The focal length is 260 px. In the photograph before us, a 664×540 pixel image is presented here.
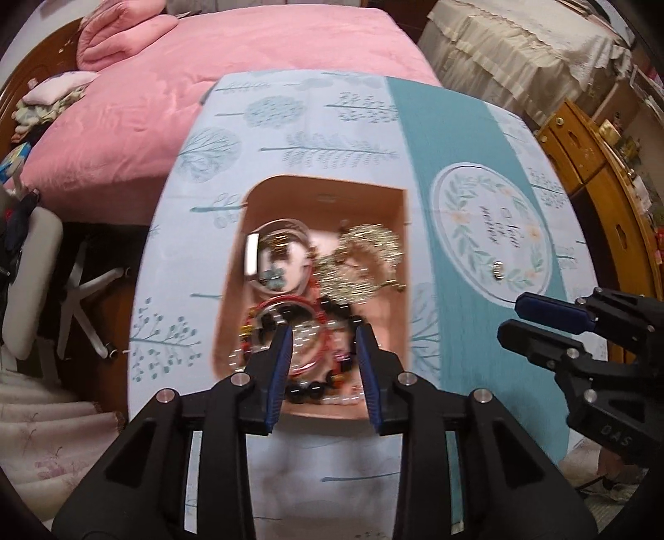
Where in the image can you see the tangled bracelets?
(299,345)

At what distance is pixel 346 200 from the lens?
0.724 ft

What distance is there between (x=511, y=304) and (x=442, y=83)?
1.752 metres

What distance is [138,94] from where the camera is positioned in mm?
550

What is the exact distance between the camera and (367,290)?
0.186 meters

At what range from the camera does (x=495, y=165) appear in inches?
12.21

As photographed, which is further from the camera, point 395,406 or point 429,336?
point 429,336

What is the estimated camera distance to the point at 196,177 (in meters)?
0.255

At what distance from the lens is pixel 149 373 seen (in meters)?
0.171

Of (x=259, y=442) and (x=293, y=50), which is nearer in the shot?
(x=259, y=442)

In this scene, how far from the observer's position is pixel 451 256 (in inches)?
9.43

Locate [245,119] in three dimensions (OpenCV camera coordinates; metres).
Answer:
(-0.110, -0.194, 0.300)

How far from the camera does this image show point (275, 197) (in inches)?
8.40

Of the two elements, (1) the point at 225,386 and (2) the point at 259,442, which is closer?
(1) the point at 225,386

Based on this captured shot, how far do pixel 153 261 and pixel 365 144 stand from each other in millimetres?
275

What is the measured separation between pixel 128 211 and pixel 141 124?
0.263 meters

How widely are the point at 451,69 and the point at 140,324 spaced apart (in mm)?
1907

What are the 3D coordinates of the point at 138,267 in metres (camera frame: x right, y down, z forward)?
(-0.770, 0.025, 0.847)
